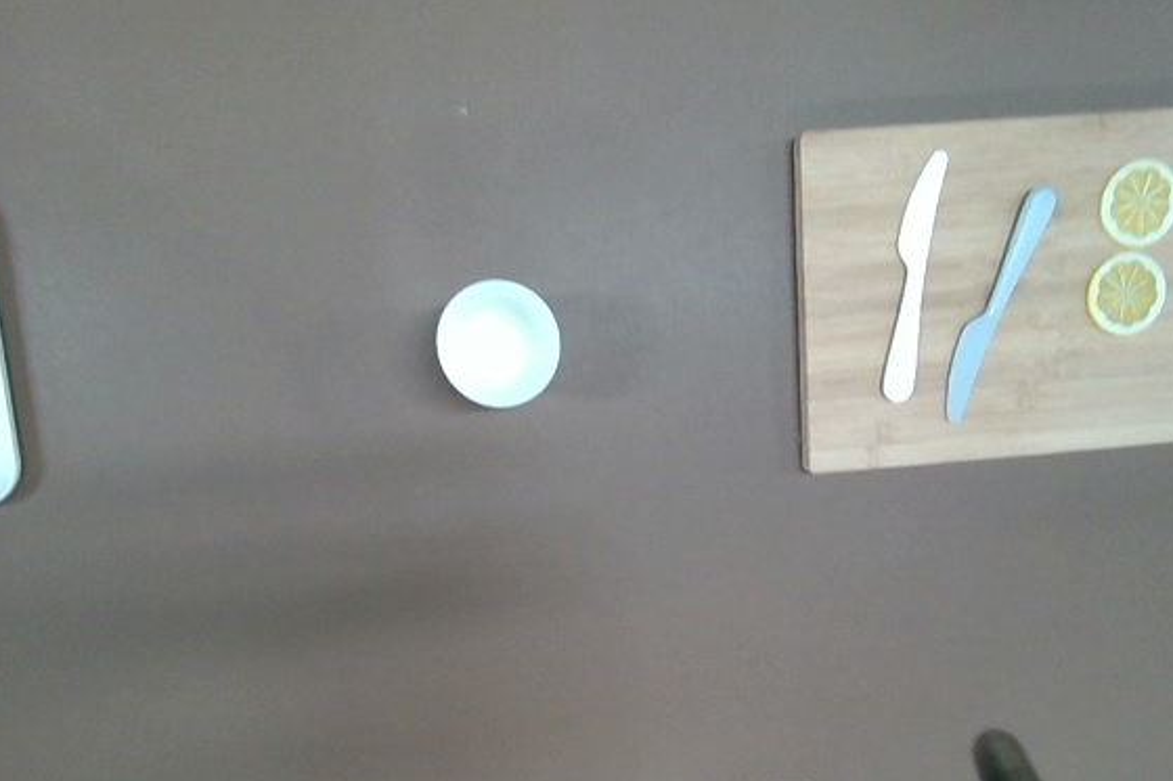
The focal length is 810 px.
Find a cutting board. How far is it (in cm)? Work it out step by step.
Position in the image: (1021, 292)
Endpoints: (1016, 119), (1037, 456)
Apparent span = √((1037 - 1016)² + (456 - 119)²) = 338 px
Real span ≈ 23.8 cm
Depth = focal length × real span / apparent span = 810 × 23.8 / 338 = 57.0 cm
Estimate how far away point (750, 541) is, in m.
0.619
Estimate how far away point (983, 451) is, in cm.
60.0
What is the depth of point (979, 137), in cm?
55.5
